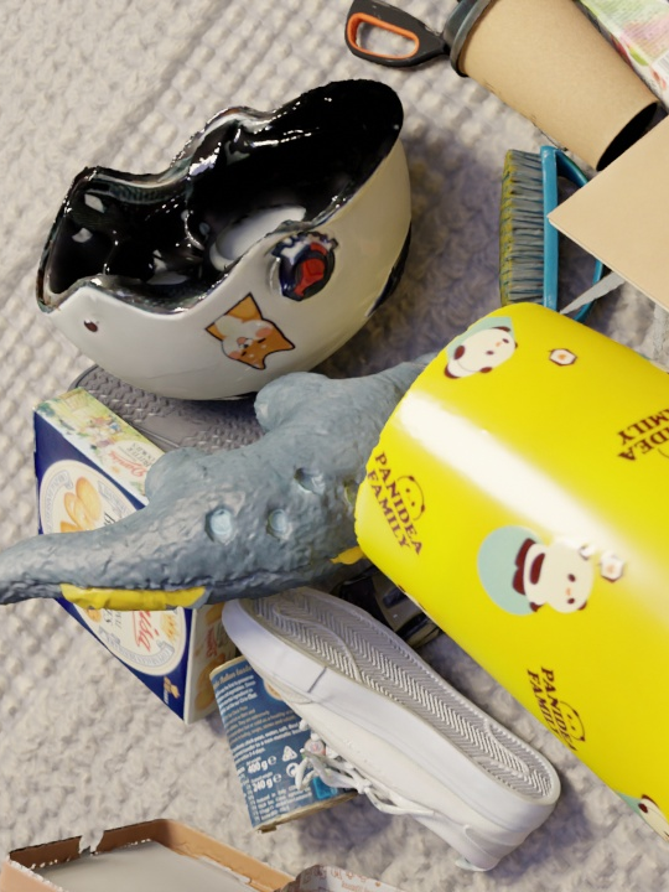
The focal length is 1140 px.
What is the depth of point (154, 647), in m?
0.786
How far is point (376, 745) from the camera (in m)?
0.683
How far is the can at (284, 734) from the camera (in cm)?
77.3
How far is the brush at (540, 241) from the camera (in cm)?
76.9
